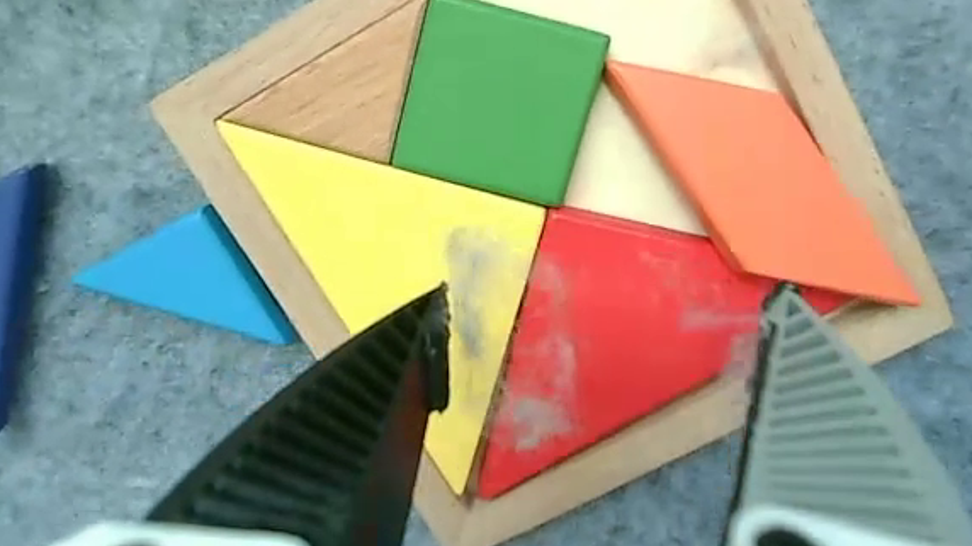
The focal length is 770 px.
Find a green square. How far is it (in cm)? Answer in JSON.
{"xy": [500, 96], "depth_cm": 14.8}
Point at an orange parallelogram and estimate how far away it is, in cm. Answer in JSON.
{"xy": [758, 189], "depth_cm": 15.1}
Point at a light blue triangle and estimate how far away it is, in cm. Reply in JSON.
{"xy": [199, 276], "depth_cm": 16.1}
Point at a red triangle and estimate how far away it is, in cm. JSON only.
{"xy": [622, 334], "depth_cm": 15.8}
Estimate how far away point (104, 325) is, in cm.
17.5
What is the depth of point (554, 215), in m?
0.154
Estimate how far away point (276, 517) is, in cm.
8.1
